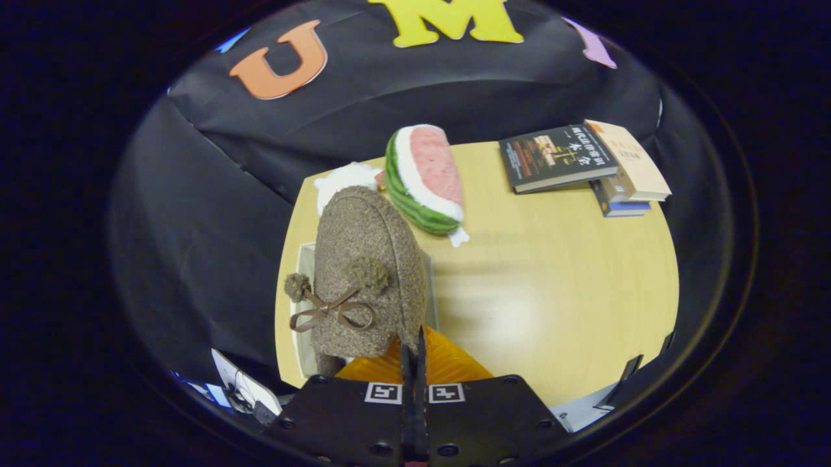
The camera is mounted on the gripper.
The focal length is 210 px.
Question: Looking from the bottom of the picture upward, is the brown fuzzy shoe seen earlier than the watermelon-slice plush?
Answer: yes

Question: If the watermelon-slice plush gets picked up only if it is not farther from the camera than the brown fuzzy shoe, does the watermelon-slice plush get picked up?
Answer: no

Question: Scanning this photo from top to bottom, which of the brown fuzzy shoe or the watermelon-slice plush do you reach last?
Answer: the brown fuzzy shoe

